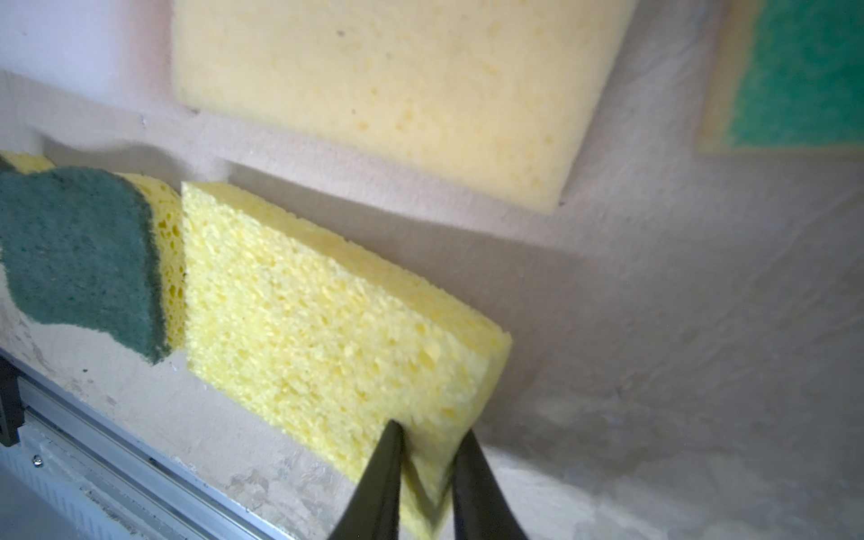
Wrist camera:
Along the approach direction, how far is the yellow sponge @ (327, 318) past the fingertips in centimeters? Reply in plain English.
1.0 cm from the fingertips.
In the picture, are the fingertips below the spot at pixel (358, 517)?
No.
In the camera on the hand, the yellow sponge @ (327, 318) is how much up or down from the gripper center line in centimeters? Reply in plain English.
Nudge it 3.6 cm up.
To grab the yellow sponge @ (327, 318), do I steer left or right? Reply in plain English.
That's left.
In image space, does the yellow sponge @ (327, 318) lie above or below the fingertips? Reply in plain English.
In the picture, the yellow sponge @ (327, 318) is above the fingertips.
